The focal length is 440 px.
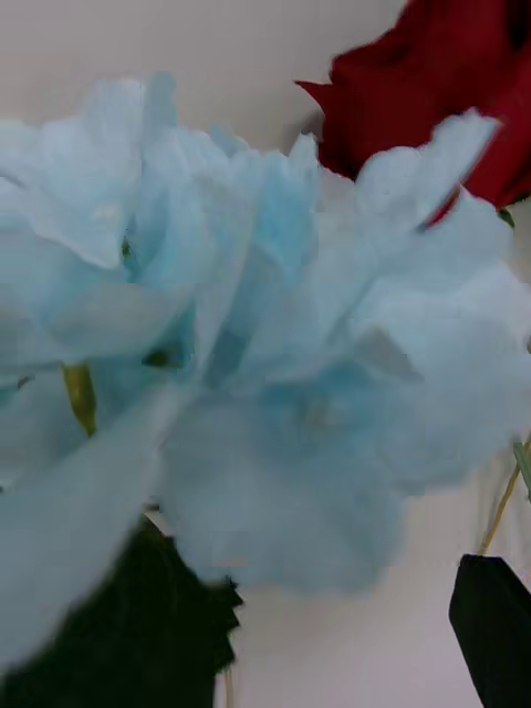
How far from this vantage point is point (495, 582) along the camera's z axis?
89 millimetres

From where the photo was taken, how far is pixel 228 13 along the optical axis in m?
0.14

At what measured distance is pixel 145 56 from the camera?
139 millimetres

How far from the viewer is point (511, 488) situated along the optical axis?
0.23 metres

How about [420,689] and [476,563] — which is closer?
[476,563]

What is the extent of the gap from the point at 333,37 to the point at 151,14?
0.209 feet

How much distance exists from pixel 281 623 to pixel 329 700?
0.07 m

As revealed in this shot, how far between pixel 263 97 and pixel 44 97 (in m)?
0.07

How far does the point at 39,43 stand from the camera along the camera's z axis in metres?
0.13

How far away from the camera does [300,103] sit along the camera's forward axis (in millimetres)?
156

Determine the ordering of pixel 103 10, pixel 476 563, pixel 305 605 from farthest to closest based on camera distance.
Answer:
pixel 305 605 → pixel 103 10 → pixel 476 563

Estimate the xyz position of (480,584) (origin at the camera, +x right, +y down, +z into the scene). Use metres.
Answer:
(0.047, 0.050, 0.093)

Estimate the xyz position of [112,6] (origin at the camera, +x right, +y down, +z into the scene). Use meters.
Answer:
(-0.047, -0.108, 0.133)

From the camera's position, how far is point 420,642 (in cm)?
24.5

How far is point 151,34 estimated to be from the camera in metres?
0.14

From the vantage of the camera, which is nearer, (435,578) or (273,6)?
(273,6)

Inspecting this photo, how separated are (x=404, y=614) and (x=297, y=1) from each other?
287 millimetres

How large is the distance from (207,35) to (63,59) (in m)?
0.05

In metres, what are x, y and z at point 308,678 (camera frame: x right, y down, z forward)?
(0.024, 0.171, 0.226)

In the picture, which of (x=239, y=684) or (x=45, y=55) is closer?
(x=45, y=55)

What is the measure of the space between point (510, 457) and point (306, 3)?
0.23 metres

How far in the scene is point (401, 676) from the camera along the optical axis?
0.811 ft

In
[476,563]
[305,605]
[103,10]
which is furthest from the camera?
[305,605]
